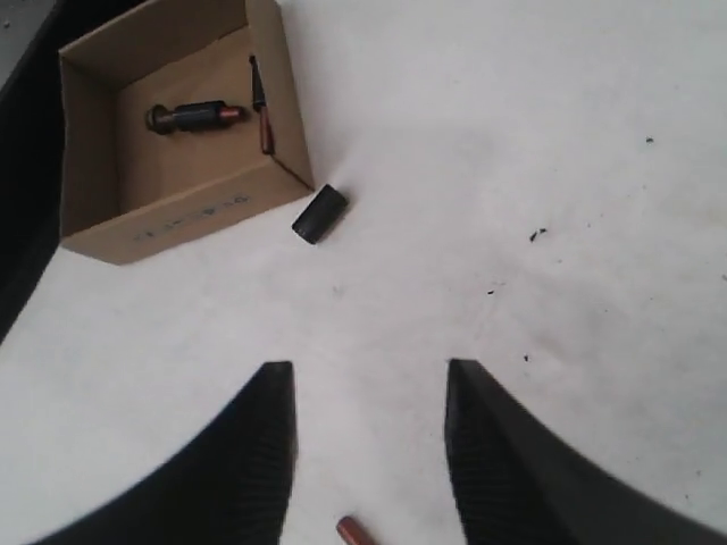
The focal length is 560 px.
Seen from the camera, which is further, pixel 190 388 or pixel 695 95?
pixel 190 388

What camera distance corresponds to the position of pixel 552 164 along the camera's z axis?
28.3 cm

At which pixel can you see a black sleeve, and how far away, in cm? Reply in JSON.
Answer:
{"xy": [319, 215], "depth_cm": 31.2}

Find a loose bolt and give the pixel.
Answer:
(262, 108)

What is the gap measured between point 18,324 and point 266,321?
0.658 ft

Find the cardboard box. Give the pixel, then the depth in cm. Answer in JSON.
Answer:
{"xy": [172, 221], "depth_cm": 32.8}

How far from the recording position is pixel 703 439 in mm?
234

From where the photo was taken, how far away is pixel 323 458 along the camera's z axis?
0.966 ft

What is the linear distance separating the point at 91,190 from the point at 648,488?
1.141 ft

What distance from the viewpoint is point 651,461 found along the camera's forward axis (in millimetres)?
240

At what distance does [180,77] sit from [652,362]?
334 millimetres

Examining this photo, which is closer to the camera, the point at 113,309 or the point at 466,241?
the point at 466,241

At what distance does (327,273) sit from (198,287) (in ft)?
0.289

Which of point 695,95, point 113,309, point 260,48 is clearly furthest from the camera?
point 113,309

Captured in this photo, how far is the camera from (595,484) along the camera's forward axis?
0.072m

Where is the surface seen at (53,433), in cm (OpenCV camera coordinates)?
(-20.0, 12.0, 36.6)

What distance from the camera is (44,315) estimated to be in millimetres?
390

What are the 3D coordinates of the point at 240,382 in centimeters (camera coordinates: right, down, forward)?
(-7.1, 7.7, 32.3)

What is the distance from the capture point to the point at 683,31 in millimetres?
273

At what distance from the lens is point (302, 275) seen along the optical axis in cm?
32.2
